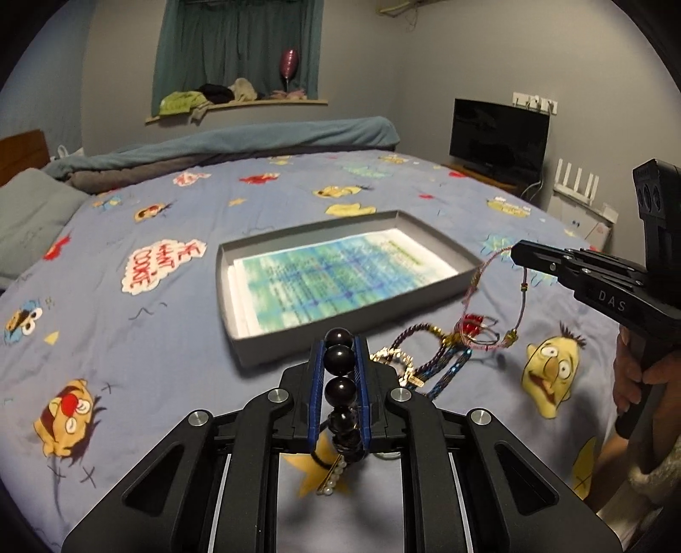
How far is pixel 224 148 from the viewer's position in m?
0.958

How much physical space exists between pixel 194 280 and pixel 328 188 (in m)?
0.444

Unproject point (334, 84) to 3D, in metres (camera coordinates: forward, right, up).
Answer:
(1.924, -0.053, 1.823)

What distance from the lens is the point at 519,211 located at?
589 millimetres

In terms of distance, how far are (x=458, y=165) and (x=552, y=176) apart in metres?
0.721

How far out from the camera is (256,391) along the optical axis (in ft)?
0.636

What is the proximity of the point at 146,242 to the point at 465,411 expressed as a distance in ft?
1.801

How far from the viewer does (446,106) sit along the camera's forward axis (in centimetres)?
161.9

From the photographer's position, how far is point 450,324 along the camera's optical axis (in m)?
0.256

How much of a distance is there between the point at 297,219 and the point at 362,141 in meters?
0.927

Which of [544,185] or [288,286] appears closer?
[288,286]

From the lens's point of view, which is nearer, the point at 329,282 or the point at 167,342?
the point at 167,342

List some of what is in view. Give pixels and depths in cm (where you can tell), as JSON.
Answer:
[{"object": "gold bracelet", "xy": [395, 354]}, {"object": "grey box", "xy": [272, 344], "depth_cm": 20.4}, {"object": "dark TV", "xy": [498, 136], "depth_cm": 120.2}, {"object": "blue cartoon-print bed sheet", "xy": [149, 340], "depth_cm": 22.3}, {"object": "black bead bracelet", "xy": [341, 361]}]

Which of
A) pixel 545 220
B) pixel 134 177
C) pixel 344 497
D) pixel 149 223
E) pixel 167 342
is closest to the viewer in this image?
pixel 344 497

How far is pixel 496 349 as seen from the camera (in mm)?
222

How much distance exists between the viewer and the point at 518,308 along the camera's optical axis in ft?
0.894

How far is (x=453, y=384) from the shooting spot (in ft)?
0.641

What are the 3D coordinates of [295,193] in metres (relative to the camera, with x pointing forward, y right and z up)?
(0.606, -0.109, 0.213)
